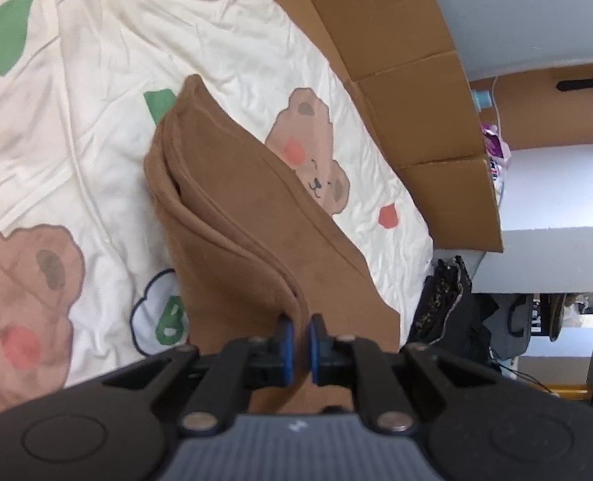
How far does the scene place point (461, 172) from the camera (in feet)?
2.093

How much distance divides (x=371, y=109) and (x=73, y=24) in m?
0.587

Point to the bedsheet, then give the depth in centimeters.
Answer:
(121, 64), 26.0 centimeters

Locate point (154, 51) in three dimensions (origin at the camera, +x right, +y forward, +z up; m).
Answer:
(-0.150, 0.283, 0.199)

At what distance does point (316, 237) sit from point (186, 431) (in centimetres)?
40.5

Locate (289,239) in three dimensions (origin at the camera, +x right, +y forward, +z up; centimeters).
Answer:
(-0.8, 42.1, 0.1)

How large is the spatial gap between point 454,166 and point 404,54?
0.260 meters

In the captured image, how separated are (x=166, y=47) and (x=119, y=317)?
0.279 m

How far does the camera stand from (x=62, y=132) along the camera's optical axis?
0.731 ft

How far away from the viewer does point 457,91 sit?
1.776 feet

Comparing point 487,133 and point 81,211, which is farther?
point 487,133

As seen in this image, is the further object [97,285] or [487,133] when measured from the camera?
[487,133]

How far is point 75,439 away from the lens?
4.6 cm

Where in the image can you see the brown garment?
(229, 216)

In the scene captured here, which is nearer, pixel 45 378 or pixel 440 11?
pixel 45 378

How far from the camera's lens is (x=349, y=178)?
0.554 meters

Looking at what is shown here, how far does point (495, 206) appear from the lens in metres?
0.630

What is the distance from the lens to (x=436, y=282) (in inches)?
28.41

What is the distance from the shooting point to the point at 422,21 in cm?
48.1
